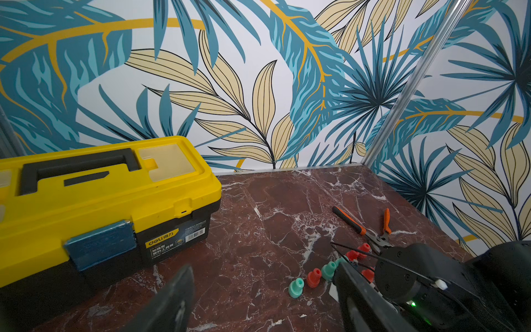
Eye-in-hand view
Can you see if the toolbox at (99, 186) is left of the fingertips? -> yes
What's the approach distance from the fingertips to the toolbox at (99, 186)? [centimetres] Leave out the unit. -> 15.7
